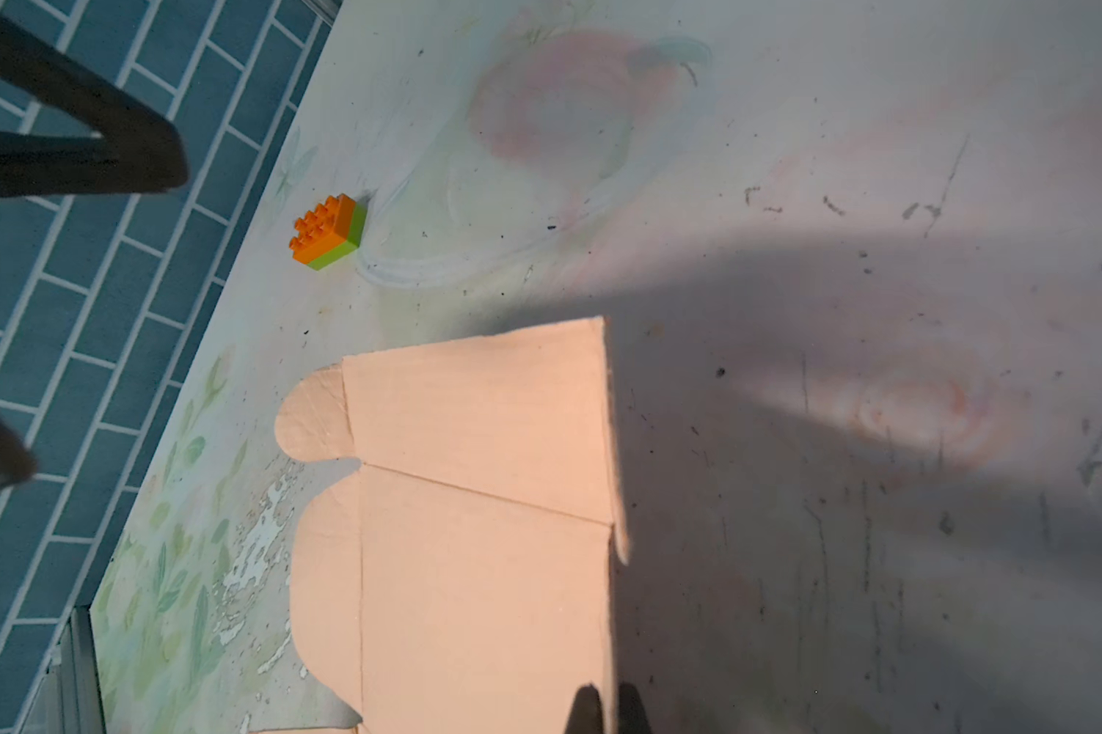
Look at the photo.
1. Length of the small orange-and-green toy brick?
That's around 7.0 centimetres.
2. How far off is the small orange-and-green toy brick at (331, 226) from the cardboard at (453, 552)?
~31.4 centimetres
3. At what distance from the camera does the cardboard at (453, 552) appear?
Somewhere near 14.0 centimetres.
